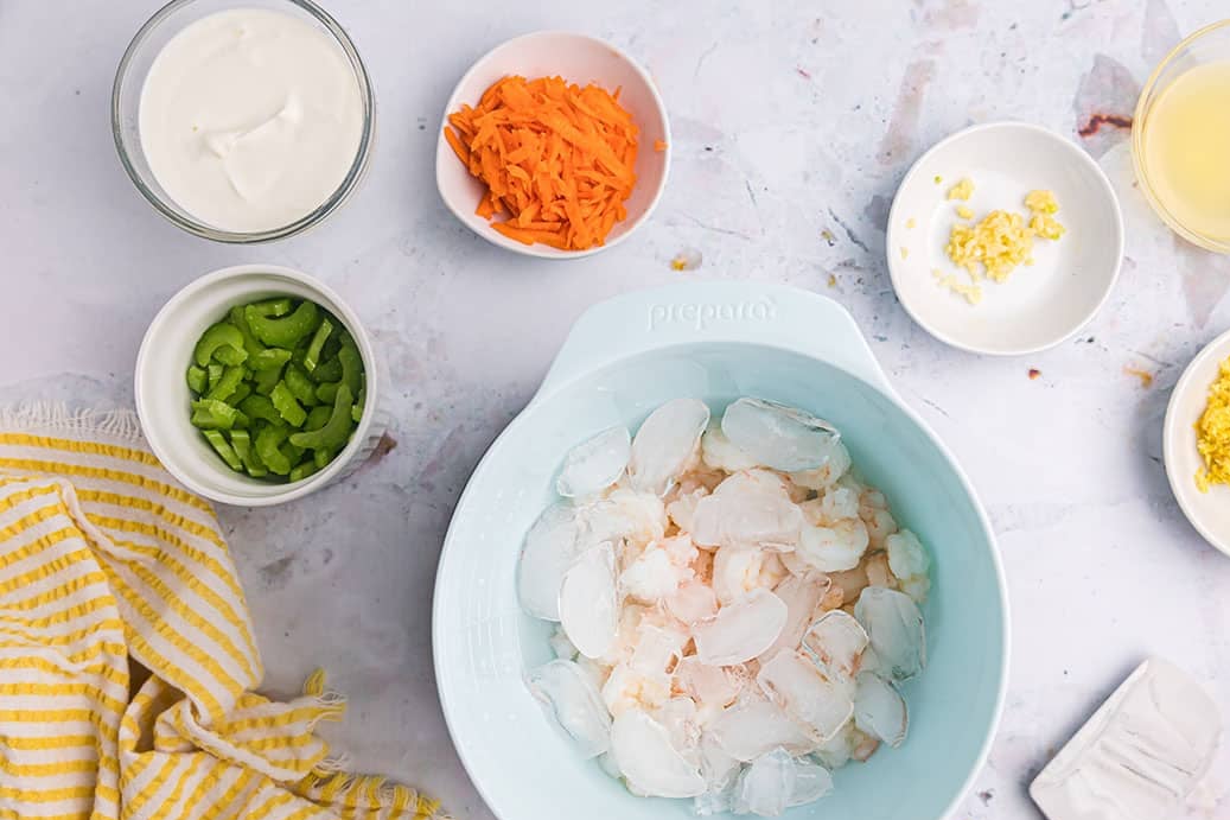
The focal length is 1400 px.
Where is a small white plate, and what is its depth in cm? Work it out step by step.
Pixel: (1005, 188)
Opposite edges: (885, 248), (1122, 230)
Apparent size = √((1122 - 885)² + (248 - 230)²) = 238 px
Real size ≈ 10.1 cm
Distance from the camera = focal length × real size / apparent size = 1400 × 10.1 / 238 = 59.4 cm
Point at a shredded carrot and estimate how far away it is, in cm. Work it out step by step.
Pixel: (549, 158)
Opposite edges: (461, 107), (626, 209)
Apparent size = √((626 - 461)² + (209 - 107)²) = 194 px
Real size ≈ 7.9 cm
Distance from the camera = focal length × real size / apparent size = 1400 × 7.9 / 194 = 57.0 cm
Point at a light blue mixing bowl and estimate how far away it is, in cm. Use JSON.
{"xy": [514, 642], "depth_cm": 52.7}
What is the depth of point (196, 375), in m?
0.561
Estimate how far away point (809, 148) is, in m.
0.602
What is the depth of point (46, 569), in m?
0.568
